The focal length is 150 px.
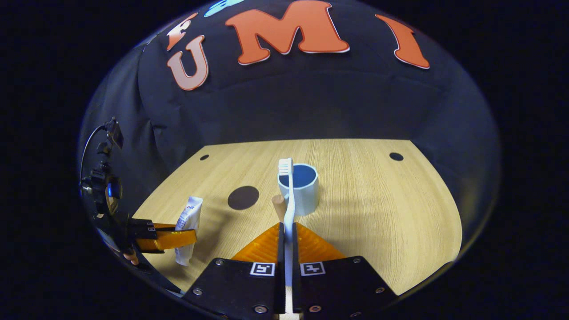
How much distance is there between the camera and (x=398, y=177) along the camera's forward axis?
32.8 centimetres

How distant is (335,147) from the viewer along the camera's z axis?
51.6 centimetres

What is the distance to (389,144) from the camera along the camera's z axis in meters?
0.456

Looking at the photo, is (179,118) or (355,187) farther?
(179,118)

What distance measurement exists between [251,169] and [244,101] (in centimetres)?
32.8

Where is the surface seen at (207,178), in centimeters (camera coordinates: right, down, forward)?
(-28.1, 1.7, 51.2)

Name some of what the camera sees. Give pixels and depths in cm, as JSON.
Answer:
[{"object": "pale blue faceted cup", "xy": [298, 189], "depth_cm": 24.0}]

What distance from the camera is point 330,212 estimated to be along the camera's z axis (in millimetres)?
301

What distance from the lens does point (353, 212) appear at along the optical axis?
286mm

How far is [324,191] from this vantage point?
1.180 ft

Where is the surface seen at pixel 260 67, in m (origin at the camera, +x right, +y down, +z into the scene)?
(-0.073, -0.420, 0.380)

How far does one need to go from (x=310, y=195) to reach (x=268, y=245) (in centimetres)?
17.1

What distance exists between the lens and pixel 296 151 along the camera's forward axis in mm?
543

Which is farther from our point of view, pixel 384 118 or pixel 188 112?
pixel 188 112

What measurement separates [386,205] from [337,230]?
0.141 m

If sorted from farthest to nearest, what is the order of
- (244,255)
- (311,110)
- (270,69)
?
(311,110) → (270,69) → (244,255)

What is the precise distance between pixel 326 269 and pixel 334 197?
29.0cm

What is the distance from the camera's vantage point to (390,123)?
0.420 meters
